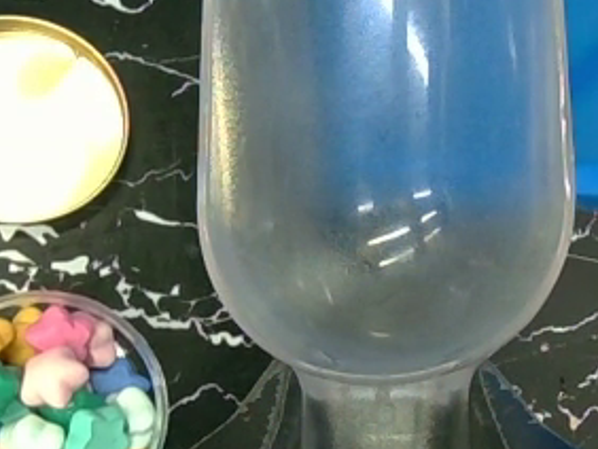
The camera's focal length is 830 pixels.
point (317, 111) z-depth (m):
0.12
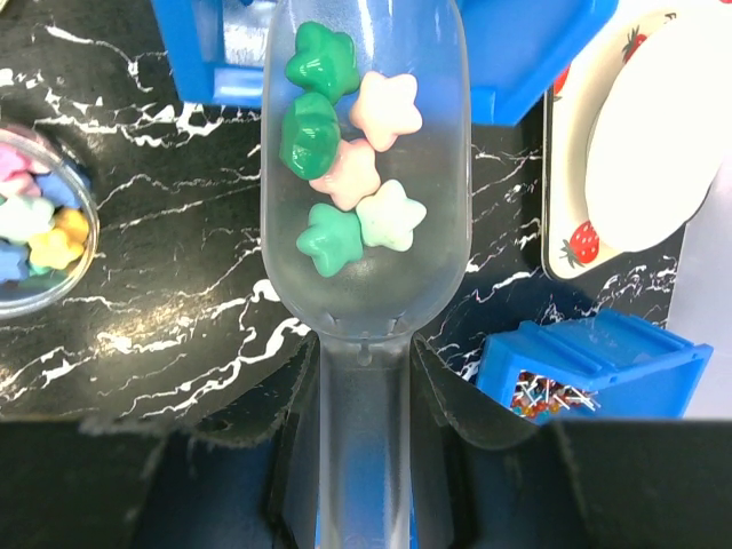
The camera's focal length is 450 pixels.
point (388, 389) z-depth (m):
0.12
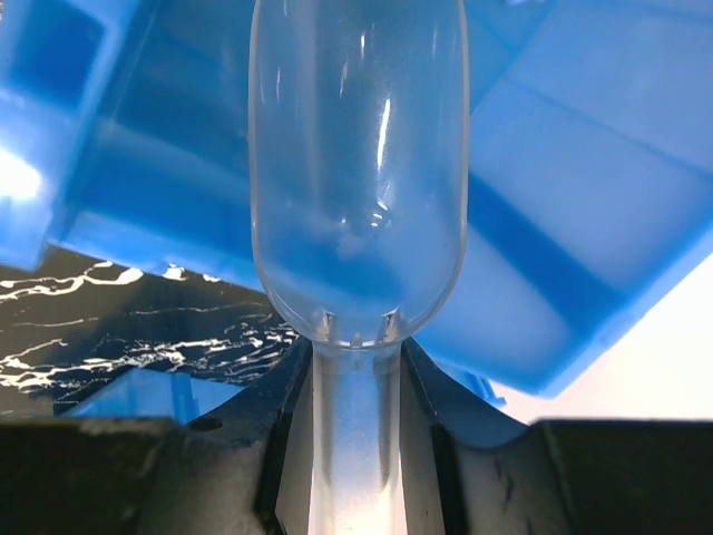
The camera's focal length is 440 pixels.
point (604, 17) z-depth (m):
0.15
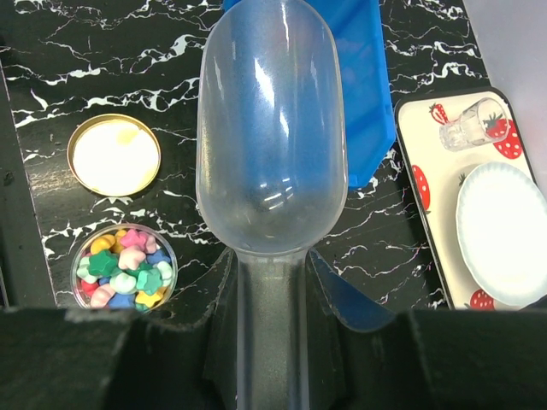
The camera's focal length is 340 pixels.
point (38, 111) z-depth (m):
0.33
